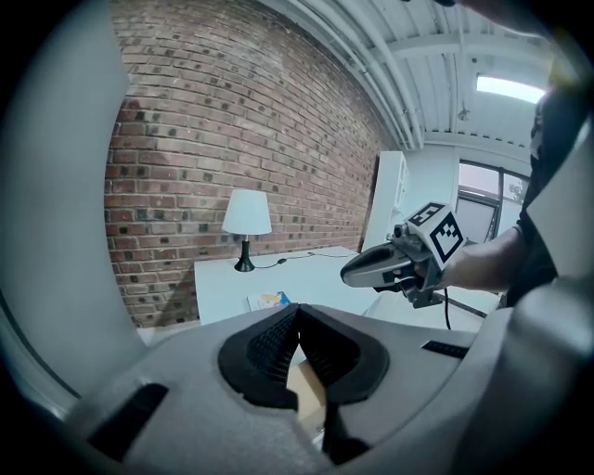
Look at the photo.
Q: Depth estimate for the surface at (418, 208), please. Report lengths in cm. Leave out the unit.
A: 203.2
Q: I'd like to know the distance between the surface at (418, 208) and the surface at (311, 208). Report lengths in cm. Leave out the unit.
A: 233.1
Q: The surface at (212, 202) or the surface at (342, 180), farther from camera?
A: surface at (342, 180)
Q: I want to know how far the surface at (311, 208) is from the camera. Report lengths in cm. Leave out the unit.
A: 101.7
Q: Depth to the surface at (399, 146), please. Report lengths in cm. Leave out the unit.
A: 209.1
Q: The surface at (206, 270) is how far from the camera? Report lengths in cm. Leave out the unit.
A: 55.6
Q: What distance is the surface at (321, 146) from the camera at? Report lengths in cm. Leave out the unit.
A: 91.2
